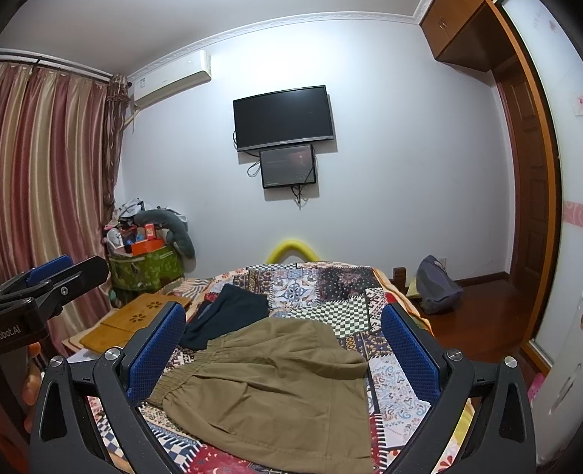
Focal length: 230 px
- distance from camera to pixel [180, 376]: 34 centimetres
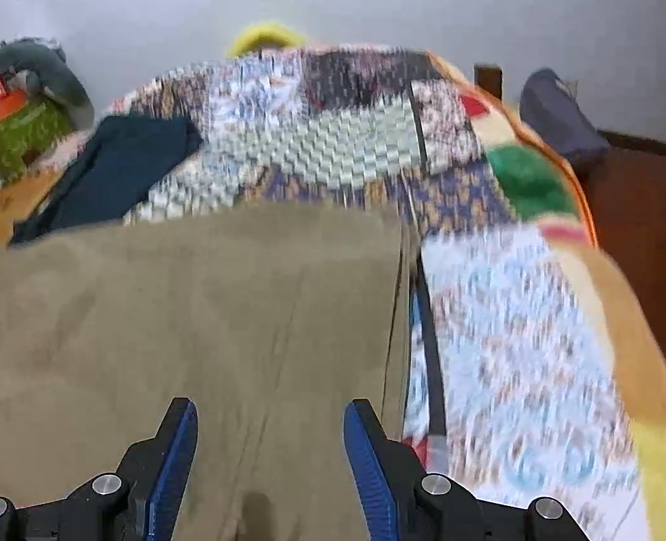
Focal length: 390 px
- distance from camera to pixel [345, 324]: 24 centimetres
